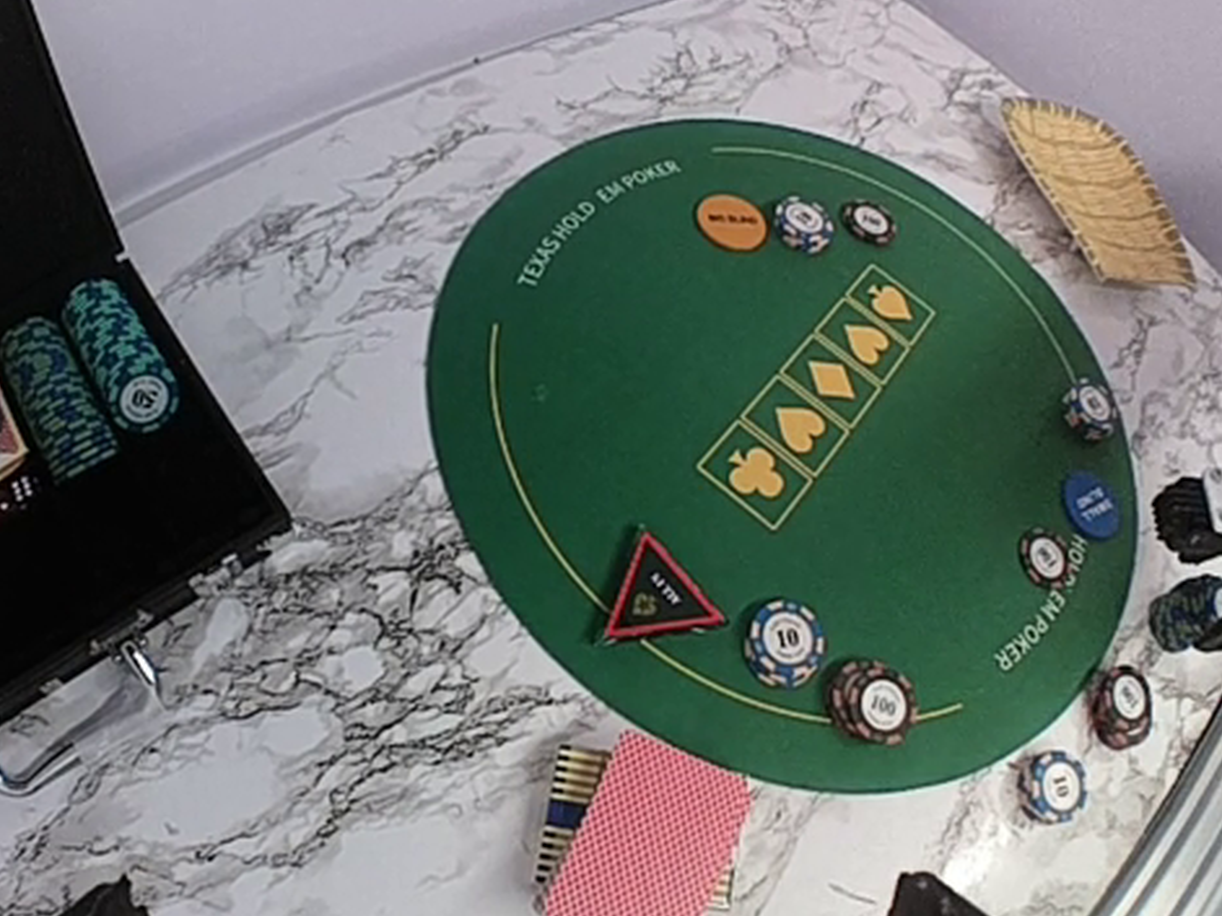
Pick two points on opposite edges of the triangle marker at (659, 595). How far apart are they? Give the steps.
Physical size ~ 5.2 cm
Opposite edges: (652, 534), (665, 634)
Size in pixels = sqrt((665 - 652)**2 + (634 - 534)**2) = 101 px
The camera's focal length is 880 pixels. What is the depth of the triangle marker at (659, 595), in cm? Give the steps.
Depth = focal length * physical size / size in pixels = 880 * 5.2 / 101 = 45.3 cm
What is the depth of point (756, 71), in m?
0.658
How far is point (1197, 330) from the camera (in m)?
0.582
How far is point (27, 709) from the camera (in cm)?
38.6
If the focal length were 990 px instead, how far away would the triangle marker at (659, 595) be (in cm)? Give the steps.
Depth = focal length * physical size / size in pixels = 990 * 5.2 / 101 = 51.0 cm
